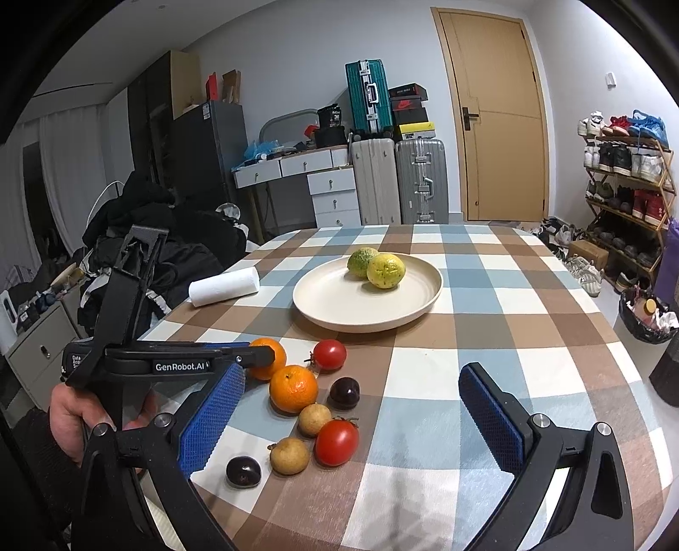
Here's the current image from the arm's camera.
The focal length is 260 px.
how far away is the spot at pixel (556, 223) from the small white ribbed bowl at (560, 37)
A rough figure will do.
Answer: I don't see a small white ribbed bowl.
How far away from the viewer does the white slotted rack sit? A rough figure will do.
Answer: No white slotted rack in view, so I can't say.
Determine whether the spot at pixel (249, 169) is positioned farther from the camera than the paper roll. True or false?
Answer: true
